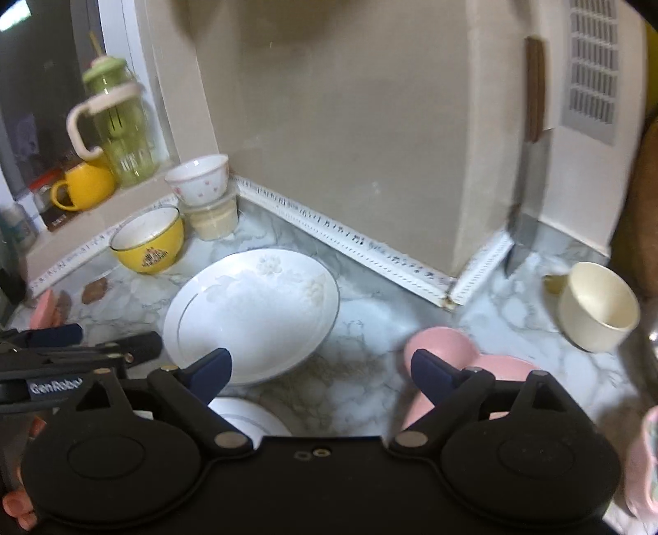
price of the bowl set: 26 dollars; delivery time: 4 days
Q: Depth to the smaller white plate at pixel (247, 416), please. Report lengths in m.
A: 0.252 m or so.
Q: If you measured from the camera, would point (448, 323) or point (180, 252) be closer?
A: Point (448, 323), it seems.
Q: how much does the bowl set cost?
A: 26 dollars
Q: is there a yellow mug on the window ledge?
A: yes, there is
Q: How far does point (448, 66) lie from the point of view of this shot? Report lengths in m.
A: That's 0.161 m.
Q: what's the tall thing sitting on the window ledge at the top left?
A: it's a see-through green jug with a pale handle and a green lid.
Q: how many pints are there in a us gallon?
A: there are 8 pints in a us gallon.
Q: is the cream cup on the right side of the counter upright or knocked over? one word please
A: upright
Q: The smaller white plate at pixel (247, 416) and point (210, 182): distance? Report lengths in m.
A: 0.346 m or so.
